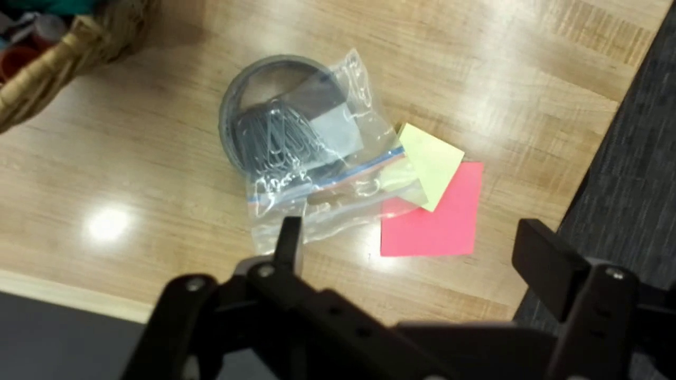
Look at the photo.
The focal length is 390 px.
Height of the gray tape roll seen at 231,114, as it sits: 5.1 cm
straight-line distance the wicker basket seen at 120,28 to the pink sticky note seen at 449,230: 26.2 cm
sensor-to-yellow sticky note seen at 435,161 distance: 29.1 cm
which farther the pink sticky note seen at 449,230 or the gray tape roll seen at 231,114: the pink sticky note
